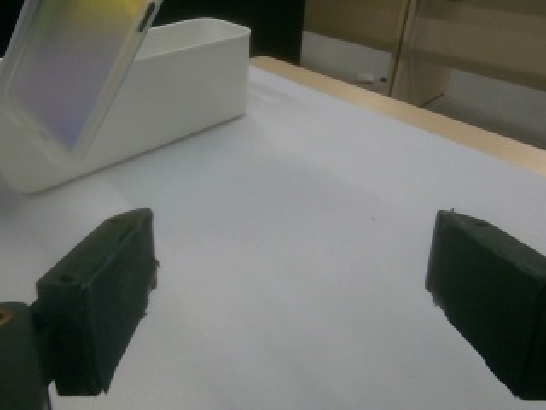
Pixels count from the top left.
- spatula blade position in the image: not in the image
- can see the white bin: 1
